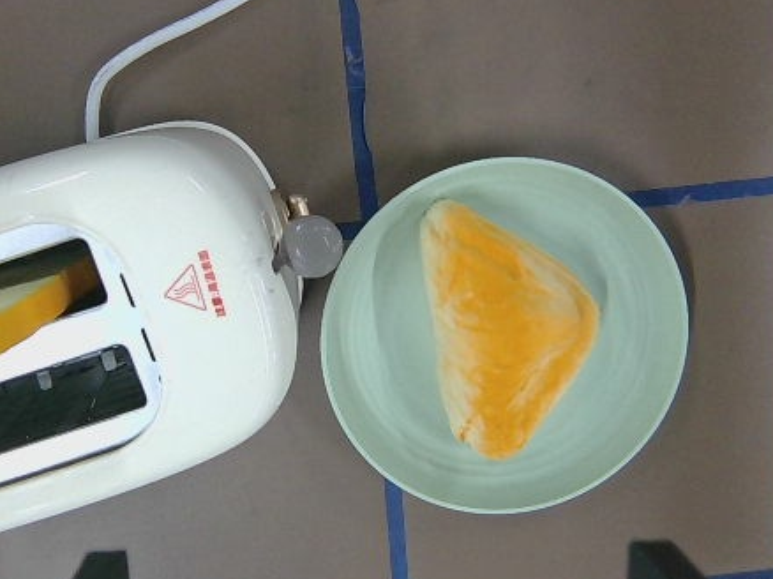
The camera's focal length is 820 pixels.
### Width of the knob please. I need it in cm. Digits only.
2.4

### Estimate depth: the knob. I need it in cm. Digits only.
31.0

